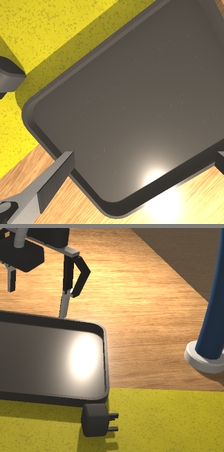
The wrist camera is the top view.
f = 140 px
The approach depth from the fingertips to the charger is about 7.5 centimeters.
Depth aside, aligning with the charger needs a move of 17.0 centimeters to the left and 6.7 centimeters up.
